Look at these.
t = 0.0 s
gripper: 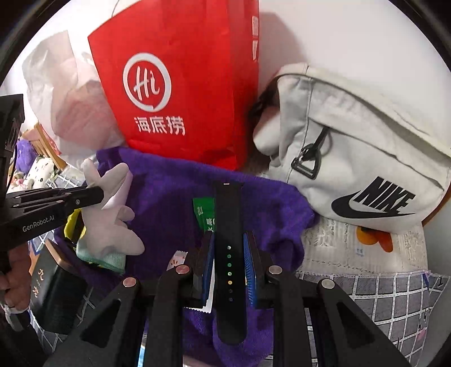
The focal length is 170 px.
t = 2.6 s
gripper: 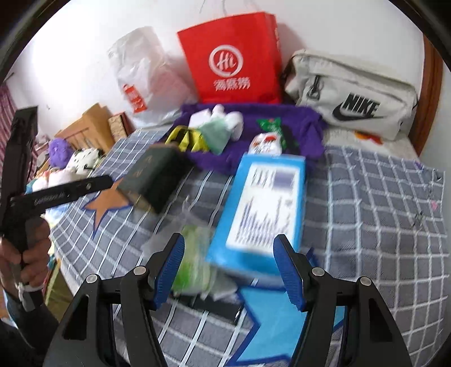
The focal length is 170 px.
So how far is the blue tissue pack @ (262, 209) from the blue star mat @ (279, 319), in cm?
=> about 12.9cm
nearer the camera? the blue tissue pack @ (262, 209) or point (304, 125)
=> the blue tissue pack @ (262, 209)
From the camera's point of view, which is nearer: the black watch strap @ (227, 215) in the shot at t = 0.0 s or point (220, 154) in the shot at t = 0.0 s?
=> the black watch strap @ (227, 215) in the shot at t = 0.0 s
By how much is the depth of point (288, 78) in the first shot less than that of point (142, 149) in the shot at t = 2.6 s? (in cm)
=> 28.8cm
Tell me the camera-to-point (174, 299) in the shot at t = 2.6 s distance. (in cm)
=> about 18.7cm
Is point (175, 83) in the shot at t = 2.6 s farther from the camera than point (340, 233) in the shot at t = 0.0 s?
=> yes
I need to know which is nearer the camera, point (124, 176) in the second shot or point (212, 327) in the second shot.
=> point (212, 327) in the second shot
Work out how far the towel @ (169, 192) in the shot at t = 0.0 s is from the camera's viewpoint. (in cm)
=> about 24.9cm
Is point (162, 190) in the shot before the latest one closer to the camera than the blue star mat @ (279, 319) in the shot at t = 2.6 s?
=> no
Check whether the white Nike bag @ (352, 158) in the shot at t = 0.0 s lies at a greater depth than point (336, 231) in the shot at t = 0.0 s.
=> no
